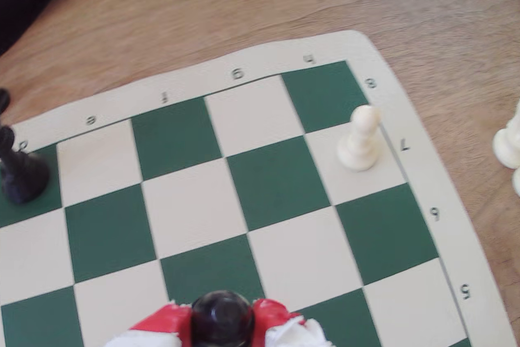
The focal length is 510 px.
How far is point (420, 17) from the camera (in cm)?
24.9
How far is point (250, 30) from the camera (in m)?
0.254
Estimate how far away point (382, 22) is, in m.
0.249
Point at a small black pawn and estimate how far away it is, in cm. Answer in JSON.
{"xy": [222, 319], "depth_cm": 11.7}
